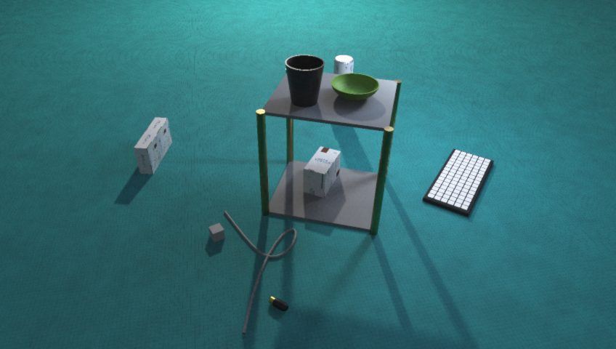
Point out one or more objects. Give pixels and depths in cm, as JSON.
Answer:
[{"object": "box", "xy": [321, 171], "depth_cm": 122.4}, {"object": "block", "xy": [216, 232], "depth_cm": 111.5}, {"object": "cup", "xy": [304, 79], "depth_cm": 100.0}]

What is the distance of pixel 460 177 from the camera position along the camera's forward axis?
1344 millimetres

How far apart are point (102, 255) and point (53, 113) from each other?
0.820 meters

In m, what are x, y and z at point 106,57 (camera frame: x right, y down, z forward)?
(-0.927, -0.536, 2.059)

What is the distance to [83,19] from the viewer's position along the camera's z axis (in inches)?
97.93

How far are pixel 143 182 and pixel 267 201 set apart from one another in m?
0.402

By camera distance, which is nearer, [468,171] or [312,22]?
[468,171]

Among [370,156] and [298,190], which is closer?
[298,190]

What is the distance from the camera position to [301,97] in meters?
1.035

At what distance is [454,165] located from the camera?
1391 mm

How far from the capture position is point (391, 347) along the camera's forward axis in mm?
902

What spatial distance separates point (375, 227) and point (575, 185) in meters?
0.676

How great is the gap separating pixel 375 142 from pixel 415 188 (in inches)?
10.51

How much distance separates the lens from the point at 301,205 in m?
1.237

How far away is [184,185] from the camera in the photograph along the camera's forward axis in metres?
1.310

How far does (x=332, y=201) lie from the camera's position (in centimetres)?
125.5

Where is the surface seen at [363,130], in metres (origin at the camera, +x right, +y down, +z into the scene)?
(0.196, -0.155, 1.582)

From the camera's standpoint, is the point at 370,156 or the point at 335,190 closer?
the point at 335,190
